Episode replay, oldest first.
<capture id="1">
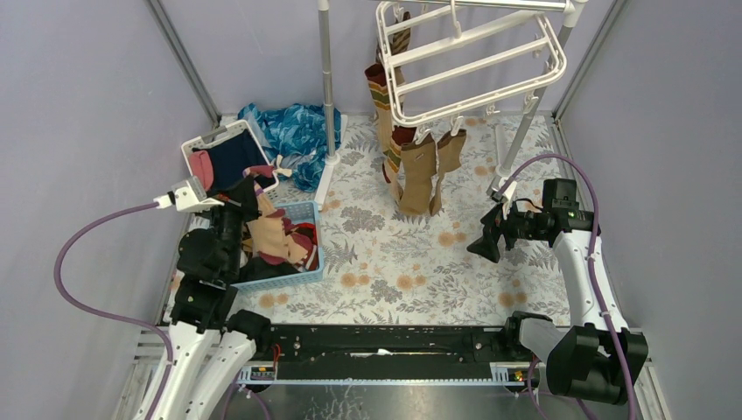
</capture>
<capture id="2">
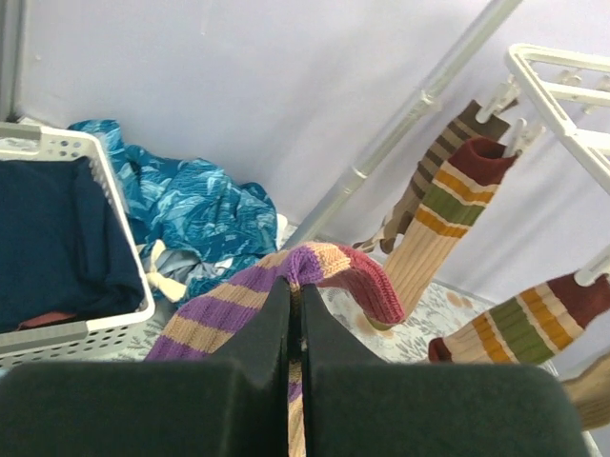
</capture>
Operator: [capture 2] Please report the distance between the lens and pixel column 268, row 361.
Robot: 76 millimeters
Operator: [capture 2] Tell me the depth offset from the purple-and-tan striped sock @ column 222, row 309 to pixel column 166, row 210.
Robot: 419 millimeters
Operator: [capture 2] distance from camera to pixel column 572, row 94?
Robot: 455 millimeters
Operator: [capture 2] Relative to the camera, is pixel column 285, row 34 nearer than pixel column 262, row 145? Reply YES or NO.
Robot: YES
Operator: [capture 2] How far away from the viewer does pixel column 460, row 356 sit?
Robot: 437 millimeters
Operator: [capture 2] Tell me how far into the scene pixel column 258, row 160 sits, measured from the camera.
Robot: 699 millimeters
